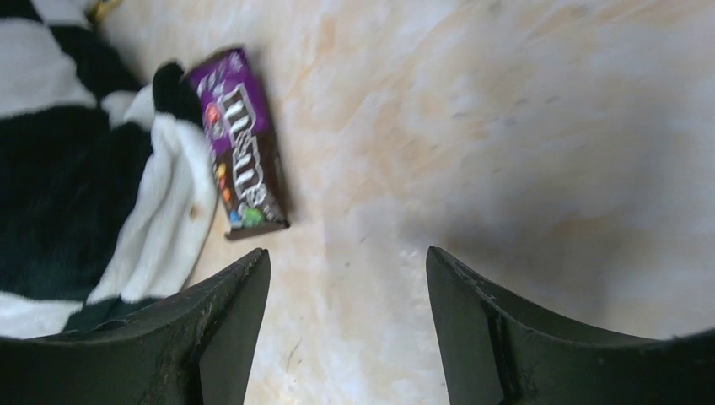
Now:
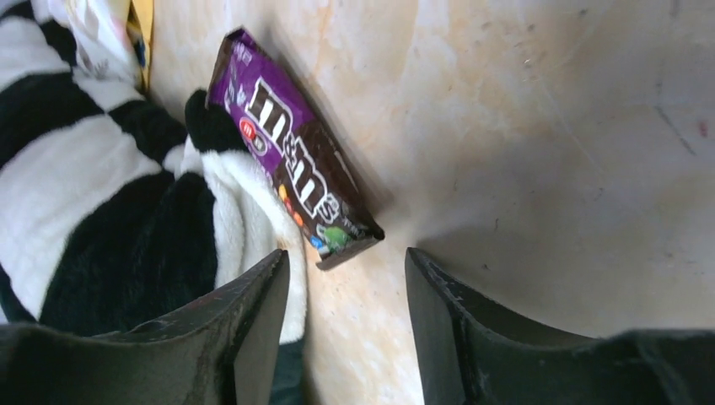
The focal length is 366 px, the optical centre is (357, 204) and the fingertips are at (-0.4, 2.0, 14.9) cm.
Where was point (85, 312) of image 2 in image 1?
out of view
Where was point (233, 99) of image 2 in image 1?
[211, 87]
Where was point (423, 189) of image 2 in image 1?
[327, 204]
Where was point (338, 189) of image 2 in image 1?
[270, 183]
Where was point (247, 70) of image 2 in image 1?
[234, 75]
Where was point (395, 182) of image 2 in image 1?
[310, 194]
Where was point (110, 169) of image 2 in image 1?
[39, 82]
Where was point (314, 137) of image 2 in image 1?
[265, 142]
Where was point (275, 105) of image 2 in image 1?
[243, 107]
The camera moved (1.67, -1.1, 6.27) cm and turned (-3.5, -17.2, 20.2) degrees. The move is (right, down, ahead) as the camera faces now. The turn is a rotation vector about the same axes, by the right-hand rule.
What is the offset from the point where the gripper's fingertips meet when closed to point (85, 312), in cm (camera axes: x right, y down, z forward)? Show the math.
Match in image 1: out of view, so can't triangulate
Depth by eye ≈ 23.0 cm
Right of the camera ≈ -17.4 cm
Down from the camera ≈ 6.9 cm
From the fingertips = (right, down, depth) − fingertips = (-17.4, 6.9, 23.0) − (-0.4, 2.0, 14.9) = (-17.0, 4.9, 8.1) cm
Is that point where the fingertips would close? no
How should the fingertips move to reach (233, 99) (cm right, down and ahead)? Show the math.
Match in image 1: (211, 87)
Lens distortion: small
Without the rotation = (211, 87) rotated by (3.5, 17.2, -20.2) degrees = (292, 109)
Parallax in x = 292 − 233 = 59 px
Pixels from centre = 292 − 357 = -65 px
Depth = (focal length × move right − pixels from centre × move ahead) ÷ parallax = (366 × 1.67 − (-65) × 6.27) ÷ 59 = (611.22 − (-407.55)) ÷ 59 = 1018.77 ÷ 59 = 17.3 cm
Right of the camera = (x − centre x) × depth ÷ focal length = (233 − 357) × 17.3 ÷ 366 = -5.9 cm
Down from the camera = (y − centre y) × depth ÷ focal length = (99 − 204) × 17.3 ÷ 366 = -5.0 cm
From the fingertips = (right, down, depth) − fingertips = (-5.9, -5.0, 17.3) − (-0.4, 2.0, 14.9) = (-5.5, -7.0, 2.4) cm
Is that point where the fingertips would close? no
